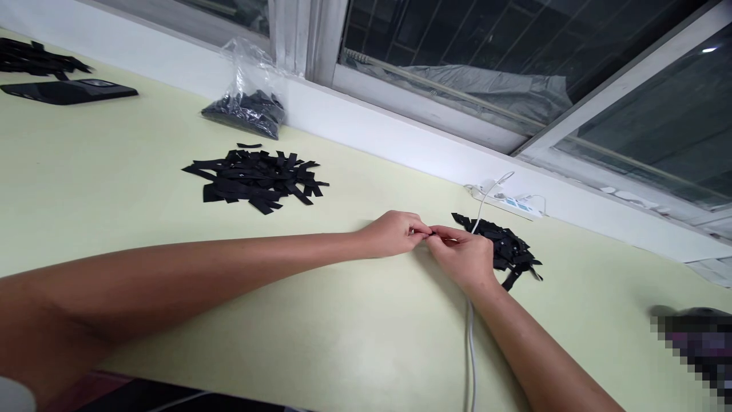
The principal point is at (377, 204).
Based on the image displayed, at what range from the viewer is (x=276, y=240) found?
0.185 meters

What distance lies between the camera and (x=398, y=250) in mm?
253

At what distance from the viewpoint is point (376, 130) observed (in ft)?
1.681

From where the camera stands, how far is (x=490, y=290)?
8.91 inches

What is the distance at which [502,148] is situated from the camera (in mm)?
607

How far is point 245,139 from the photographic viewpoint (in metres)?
0.420

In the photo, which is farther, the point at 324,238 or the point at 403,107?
the point at 403,107

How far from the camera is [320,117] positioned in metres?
0.500

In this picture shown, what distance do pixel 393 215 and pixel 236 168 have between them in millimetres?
299

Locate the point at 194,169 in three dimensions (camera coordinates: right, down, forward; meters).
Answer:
(-0.308, -0.078, 0.309)

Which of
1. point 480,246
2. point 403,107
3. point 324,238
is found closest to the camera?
point 324,238

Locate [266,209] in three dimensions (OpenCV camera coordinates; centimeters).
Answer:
(-17.4, 1.2, 28.9)

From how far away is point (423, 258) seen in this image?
309mm

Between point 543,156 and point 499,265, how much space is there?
1.582 feet

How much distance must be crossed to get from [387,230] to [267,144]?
0.405 m

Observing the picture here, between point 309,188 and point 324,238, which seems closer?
point 324,238

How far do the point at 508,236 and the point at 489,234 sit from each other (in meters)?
0.040

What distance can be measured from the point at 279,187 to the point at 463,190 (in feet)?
1.674

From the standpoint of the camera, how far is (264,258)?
0.172m

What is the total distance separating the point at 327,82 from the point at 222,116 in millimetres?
315

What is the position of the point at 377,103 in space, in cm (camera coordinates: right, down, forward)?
(0.3, -40.7, 56.0)

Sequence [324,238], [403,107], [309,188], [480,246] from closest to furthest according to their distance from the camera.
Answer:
[324,238] < [480,246] < [309,188] < [403,107]

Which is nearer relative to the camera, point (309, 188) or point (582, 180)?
point (309, 188)
